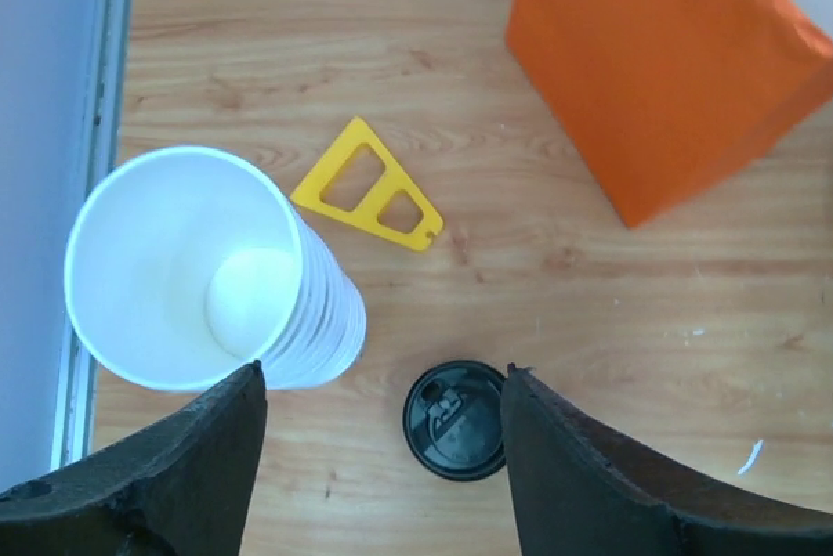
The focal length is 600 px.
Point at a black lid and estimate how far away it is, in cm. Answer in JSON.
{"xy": [453, 399], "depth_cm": 46.5}
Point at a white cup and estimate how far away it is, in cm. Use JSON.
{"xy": [209, 288], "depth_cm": 31.1}
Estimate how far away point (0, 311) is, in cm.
50.3
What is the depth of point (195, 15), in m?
0.578
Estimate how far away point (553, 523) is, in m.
0.103
